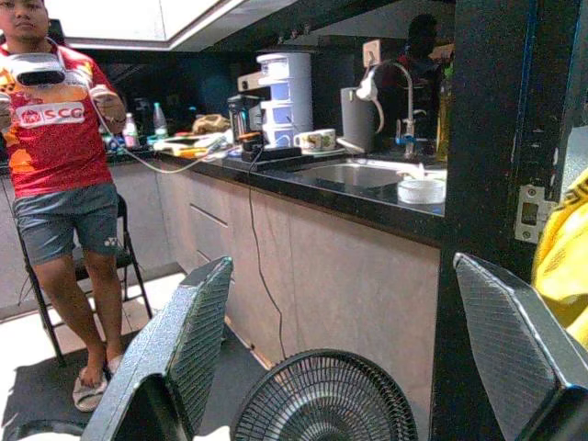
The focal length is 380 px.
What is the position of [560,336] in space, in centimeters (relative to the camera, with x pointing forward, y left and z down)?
(7.3, -5.1, 2.3)

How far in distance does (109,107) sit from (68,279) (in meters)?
0.625

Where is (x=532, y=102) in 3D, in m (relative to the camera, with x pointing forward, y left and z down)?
(0.407, -0.253, -0.127)

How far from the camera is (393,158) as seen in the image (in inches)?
47.88

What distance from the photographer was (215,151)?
161.8cm

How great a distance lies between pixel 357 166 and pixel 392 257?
1.883 feet

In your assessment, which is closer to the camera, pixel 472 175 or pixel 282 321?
pixel 472 175

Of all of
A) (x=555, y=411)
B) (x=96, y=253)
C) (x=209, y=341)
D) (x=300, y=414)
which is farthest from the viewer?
(x=96, y=253)

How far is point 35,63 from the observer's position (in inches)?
48.84

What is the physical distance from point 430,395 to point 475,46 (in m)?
0.551

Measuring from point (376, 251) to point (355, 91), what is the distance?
654 mm

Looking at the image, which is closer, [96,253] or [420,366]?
[420,366]

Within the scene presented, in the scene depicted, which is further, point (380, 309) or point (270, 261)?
point (270, 261)

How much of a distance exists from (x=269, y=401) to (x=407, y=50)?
109.1 cm

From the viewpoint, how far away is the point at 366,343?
0.779 metres

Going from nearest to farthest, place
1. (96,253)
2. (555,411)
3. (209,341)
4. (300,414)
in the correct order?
(555,411)
(209,341)
(300,414)
(96,253)

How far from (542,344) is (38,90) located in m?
1.557

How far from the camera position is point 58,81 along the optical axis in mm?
1264

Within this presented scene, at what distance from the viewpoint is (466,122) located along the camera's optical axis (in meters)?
0.466

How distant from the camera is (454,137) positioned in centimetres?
48.4

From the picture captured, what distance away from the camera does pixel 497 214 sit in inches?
17.75

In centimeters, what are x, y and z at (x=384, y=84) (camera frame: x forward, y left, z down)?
(119.5, -27.3, -43.0)

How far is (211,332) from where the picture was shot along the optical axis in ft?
0.297
